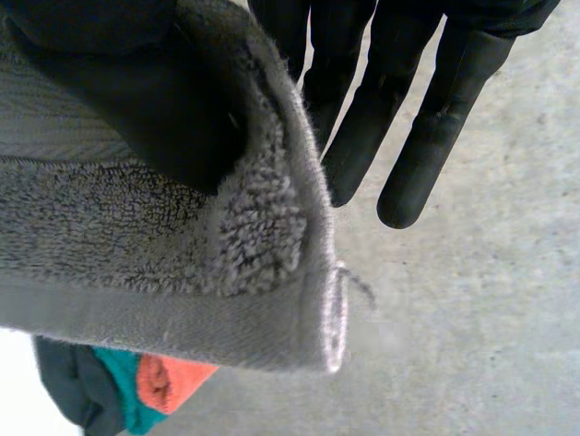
Compute the depth of the spot at pixel [537, 111] in camera coordinates. Use millimeters. A rough figure will do.
Answer: It's roughly 610 mm from the lens.
Say which is nearer to the lens: the spot at pixel [18, 346] or the spot at pixel [544, 307].
Answer: the spot at pixel [18, 346]
What is the direct line distance between the spot at pixel [544, 307] and the spot at pixel [439, 261] in millimeters? A rough figure will do.
Answer: The distance is about 218 mm.
